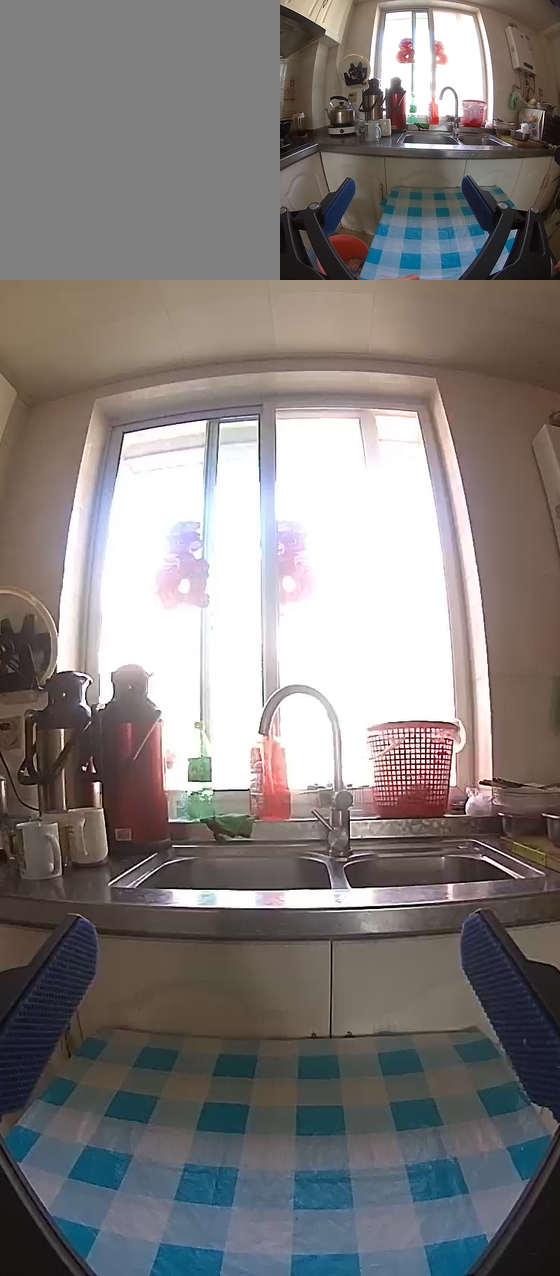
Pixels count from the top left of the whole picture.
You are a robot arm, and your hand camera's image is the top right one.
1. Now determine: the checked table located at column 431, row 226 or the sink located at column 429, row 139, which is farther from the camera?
the sink
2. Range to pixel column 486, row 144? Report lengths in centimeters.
92cm
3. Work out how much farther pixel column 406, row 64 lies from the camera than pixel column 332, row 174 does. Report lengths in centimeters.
48cm
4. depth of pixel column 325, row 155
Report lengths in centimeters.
63cm
